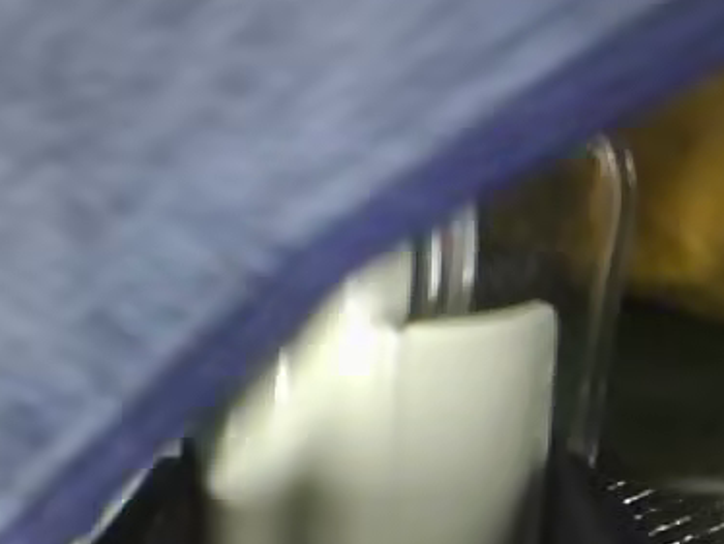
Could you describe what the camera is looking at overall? A light blue, fabric-like surface with a darker blue-purple edge cuts diagonally across the upper left. Below it are smooth whitish shapes and some shiny, clear-looking curved pieces, with a dark area and a blurry golden-brown patch on the right.
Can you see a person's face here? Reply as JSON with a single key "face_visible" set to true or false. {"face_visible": false}
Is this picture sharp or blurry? It's blurry, with soft edges across most of the frame.
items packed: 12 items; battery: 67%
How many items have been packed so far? 12 items
What about the point seen at (370, 539), within 3.7 cm of the jaw tips? Write 1 for yes and 0 for no. 1
